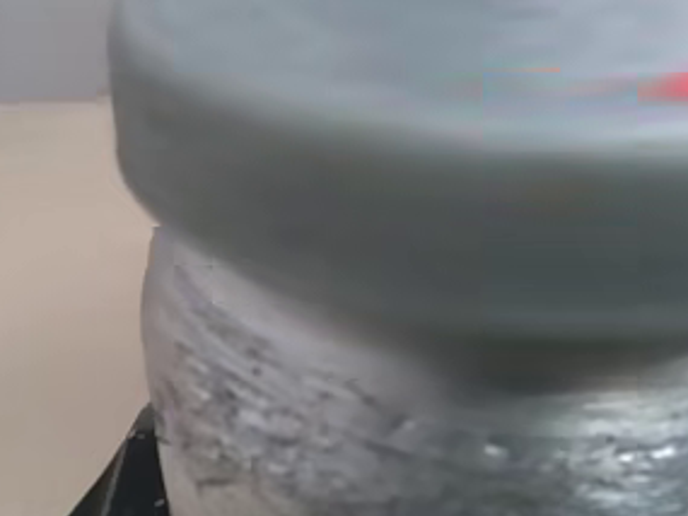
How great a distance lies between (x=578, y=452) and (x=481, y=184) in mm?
16

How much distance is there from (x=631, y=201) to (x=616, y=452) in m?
0.014

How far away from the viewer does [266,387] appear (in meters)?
0.055

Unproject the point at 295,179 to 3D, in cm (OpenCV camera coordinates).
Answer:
(-0.3, -0.4, 5.4)

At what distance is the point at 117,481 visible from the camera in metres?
0.073

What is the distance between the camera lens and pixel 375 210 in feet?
0.174

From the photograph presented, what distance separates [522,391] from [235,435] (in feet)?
0.056

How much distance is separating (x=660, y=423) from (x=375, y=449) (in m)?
0.016

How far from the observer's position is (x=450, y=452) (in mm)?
53

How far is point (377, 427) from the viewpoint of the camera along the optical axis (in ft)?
0.175

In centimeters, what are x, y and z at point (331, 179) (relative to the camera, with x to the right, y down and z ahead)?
(-0.1, -0.4, 5.4)

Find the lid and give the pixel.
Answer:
(525, 124)

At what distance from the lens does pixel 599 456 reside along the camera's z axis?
0.053 metres

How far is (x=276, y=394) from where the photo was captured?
0.055 meters

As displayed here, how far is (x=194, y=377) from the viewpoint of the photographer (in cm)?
5.7
